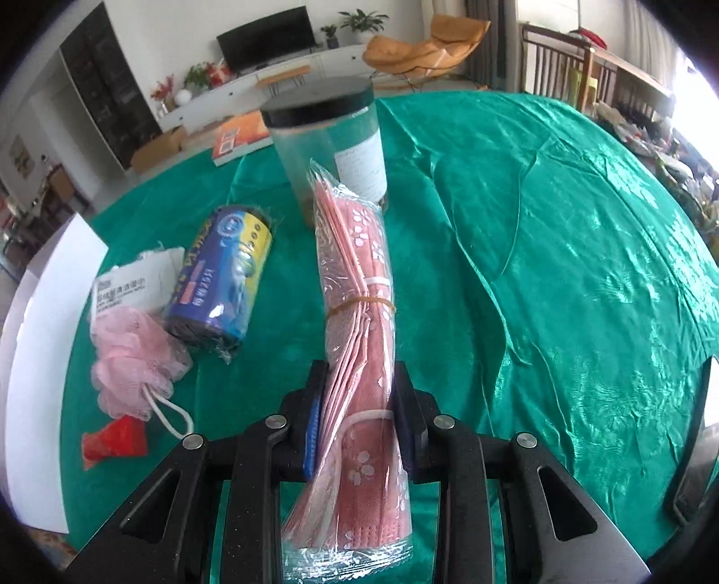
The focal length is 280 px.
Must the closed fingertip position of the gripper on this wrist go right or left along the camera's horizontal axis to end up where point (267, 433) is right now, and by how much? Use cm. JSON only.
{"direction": "left", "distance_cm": 2.6}

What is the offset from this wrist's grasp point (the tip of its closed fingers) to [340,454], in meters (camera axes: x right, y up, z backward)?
(-0.006, -0.015, 0.048)

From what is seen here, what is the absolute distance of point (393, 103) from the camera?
39.2 centimetres

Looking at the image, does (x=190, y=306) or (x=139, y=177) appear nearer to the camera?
(x=190, y=306)

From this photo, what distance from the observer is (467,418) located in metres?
0.142

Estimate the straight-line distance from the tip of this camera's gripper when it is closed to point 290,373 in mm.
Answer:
68

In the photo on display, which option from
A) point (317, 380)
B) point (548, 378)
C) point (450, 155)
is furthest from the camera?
point (450, 155)

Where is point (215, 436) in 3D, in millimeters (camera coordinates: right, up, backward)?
(-99, -99, -161)

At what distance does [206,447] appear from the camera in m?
0.060

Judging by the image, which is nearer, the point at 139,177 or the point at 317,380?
the point at 317,380

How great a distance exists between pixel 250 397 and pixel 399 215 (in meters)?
0.191

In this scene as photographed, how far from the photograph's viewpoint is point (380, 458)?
80mm

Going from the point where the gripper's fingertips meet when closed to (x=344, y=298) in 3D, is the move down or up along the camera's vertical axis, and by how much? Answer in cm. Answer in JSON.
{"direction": "up", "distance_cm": 3.6}

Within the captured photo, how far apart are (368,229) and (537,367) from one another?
137mm

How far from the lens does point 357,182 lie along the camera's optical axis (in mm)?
197

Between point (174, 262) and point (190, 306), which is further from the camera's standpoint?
point (174, 262)

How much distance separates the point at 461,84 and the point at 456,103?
211.4cm

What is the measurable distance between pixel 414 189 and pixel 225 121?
8.716 feet

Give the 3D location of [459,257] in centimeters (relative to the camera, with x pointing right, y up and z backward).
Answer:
(7.8, 3.0, -19.9)

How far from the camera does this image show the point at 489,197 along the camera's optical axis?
23.3 cm

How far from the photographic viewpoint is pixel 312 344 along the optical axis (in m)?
0.187

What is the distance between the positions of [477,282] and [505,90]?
249.7 centimetres

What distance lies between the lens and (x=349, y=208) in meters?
0.131

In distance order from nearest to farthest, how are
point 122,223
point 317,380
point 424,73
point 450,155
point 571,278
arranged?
point 317,380 → point 571,278 → point 450,155 → point 122,223 → point 424,73

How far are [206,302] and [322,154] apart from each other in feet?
0.412

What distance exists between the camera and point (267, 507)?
4.4 cm

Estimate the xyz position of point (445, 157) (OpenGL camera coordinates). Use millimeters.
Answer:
(103, 159, -278)
